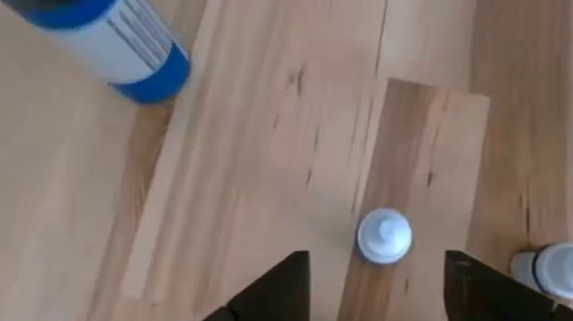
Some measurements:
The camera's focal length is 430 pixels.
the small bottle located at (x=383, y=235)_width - 1.9 centimeters
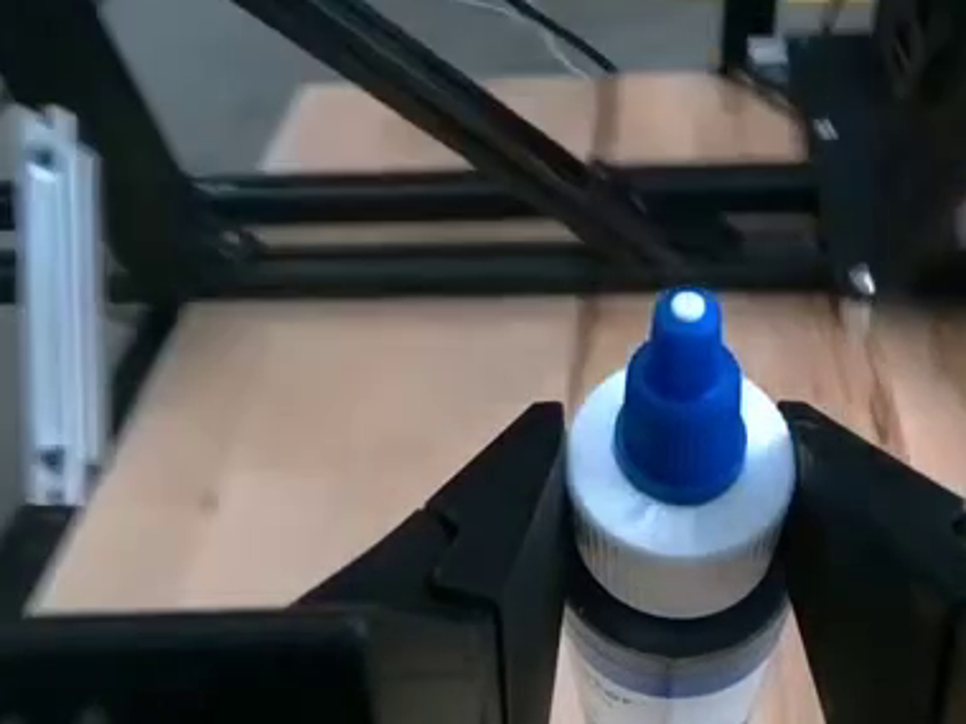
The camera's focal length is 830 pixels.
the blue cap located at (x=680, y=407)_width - 1.2 centimeters
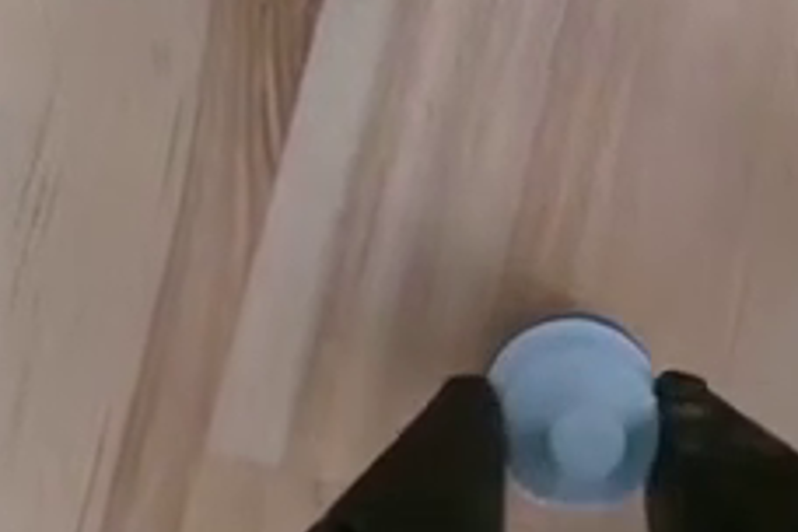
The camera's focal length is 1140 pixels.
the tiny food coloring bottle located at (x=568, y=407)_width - 1.3 centimeters
